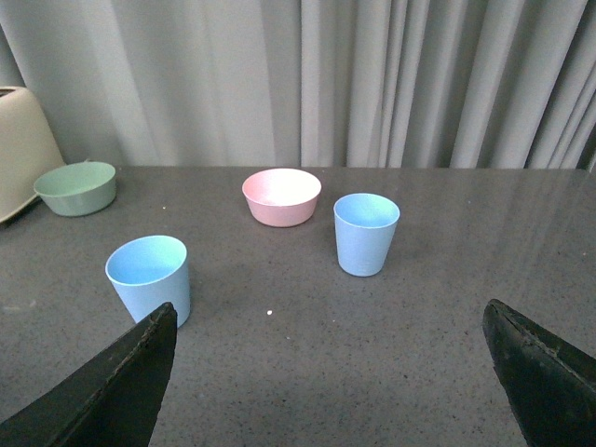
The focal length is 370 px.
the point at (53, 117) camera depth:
68.0 centimetres.
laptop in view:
No.
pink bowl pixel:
(281, 196)
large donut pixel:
Large donut not found.
